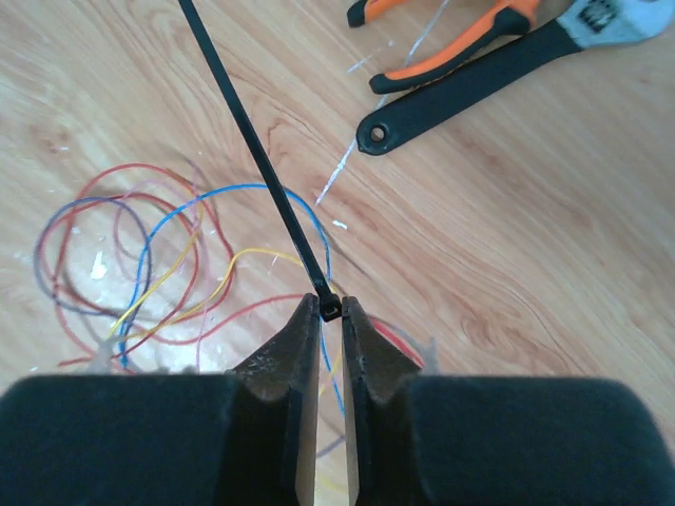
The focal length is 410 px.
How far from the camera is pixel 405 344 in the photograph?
267 mm

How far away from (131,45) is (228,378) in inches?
10.73

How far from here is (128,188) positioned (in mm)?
257

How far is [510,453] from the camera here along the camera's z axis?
3.0cm

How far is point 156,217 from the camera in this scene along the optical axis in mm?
259

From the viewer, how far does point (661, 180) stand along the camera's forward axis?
245mm

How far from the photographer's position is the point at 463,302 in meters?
0.261

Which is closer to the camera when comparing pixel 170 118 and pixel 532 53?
pixel 532 53

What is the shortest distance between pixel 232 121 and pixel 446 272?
162 mm

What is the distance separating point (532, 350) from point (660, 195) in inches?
4.81

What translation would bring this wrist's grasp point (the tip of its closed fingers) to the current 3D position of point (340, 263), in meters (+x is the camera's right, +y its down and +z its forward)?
(0.010, -0.012, 0.111)

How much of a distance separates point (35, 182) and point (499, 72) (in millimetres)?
291

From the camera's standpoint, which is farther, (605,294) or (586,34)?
(605,294)

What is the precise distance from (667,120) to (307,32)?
218mm

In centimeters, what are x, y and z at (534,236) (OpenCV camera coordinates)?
(12.4, -0.8, 25.3)

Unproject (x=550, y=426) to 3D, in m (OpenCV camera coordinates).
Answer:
(0.016, 0.013, 0.031)

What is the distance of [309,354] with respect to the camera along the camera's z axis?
0.299 ft

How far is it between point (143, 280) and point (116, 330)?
40 millimetres

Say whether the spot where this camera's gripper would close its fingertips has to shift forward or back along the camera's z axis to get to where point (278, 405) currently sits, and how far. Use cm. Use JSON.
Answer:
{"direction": "back", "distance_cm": 10.7}

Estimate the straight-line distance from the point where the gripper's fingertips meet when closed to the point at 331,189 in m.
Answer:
0.119

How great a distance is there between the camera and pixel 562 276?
25.7 centimetres

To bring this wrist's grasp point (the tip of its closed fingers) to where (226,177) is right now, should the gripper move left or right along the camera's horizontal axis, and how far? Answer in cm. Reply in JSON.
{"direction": "left", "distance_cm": 6.1}

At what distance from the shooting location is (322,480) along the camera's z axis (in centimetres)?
28.5

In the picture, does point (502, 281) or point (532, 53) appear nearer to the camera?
point (532, 53)

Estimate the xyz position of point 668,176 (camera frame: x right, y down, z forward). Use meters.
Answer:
(0.201, -0.044, 0.245)
